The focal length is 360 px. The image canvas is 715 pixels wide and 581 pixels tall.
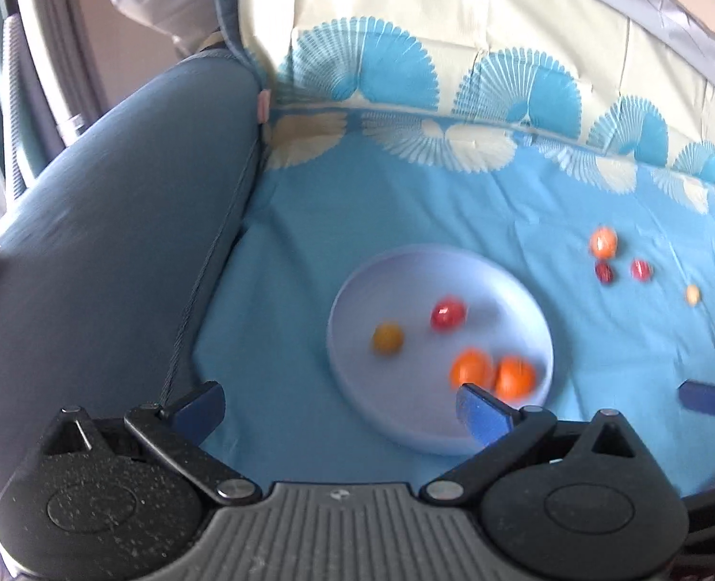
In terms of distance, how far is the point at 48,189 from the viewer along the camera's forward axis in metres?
0.191

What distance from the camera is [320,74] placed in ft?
1.606

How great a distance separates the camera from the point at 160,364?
21.9 cm

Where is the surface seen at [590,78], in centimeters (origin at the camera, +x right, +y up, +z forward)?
(44.3, 39.9, 47.0)

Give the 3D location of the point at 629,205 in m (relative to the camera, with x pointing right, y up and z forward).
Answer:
(0.471, 0.148, 0.466)

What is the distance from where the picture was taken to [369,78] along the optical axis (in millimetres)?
499

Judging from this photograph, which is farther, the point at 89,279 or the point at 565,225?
the point at 565,225

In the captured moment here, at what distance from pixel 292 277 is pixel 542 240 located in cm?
30.8

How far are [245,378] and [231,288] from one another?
10.0 centimetres

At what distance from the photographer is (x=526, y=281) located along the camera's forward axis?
362 millimetres

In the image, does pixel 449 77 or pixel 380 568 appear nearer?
pixel 380 568

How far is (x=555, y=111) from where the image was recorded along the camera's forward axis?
0.524m

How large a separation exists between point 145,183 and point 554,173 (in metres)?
0.574

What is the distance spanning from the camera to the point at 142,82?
0.635 m

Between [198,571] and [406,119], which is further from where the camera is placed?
[406,119]

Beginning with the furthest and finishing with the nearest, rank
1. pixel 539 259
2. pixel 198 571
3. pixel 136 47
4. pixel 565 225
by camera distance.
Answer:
pixel 136 47
pixel 565 225
pixel 539 259
pixel 198 571

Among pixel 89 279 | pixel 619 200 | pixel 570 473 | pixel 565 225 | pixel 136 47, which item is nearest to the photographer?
pixel 570 473

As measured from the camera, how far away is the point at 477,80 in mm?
498

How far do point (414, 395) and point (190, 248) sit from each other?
0.226 meters

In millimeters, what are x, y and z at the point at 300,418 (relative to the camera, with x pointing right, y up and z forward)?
(-42, -96, 254)

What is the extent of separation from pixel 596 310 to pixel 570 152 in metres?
0.371

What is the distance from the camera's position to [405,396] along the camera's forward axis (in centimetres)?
26.7

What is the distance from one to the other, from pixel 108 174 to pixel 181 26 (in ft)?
1.419
